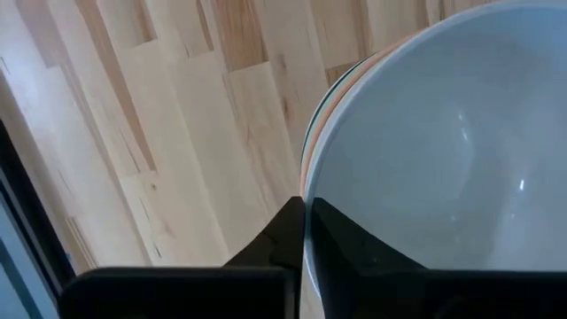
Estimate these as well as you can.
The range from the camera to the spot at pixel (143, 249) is 0.31 m.
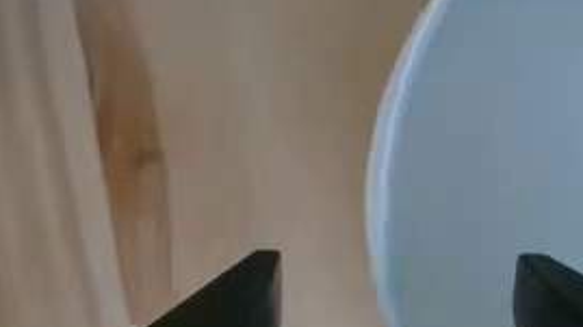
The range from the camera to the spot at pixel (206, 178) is 0.19 m.
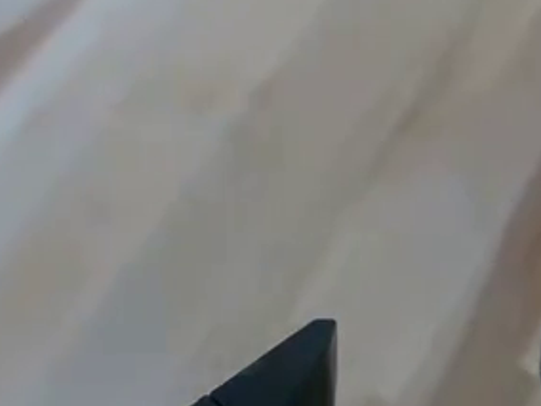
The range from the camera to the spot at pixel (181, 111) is 0.30 m.
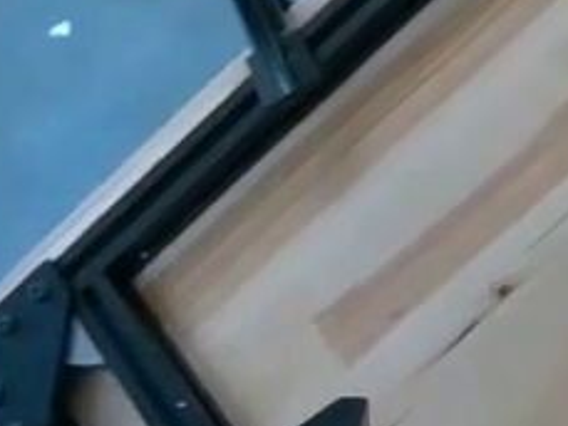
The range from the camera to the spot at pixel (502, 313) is 0.29 m.
